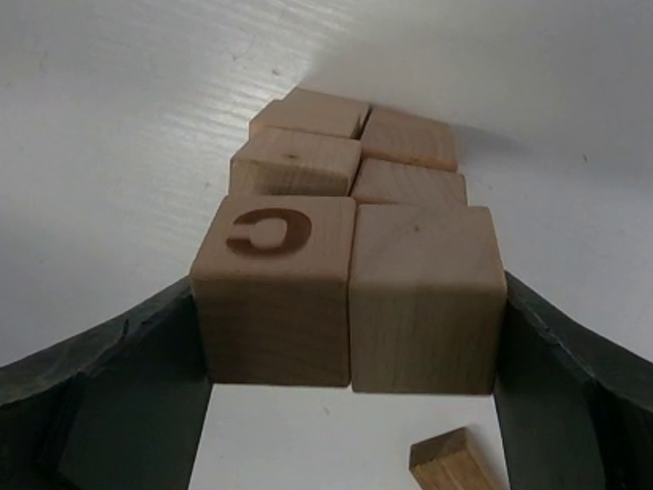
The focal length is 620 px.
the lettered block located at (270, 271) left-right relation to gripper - Left.
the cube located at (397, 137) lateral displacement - 1 centimeter to the right.
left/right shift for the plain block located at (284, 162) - 2 centimeters to the left.
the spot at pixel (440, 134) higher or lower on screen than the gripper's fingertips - Higher.
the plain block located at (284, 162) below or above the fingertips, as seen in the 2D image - Above.
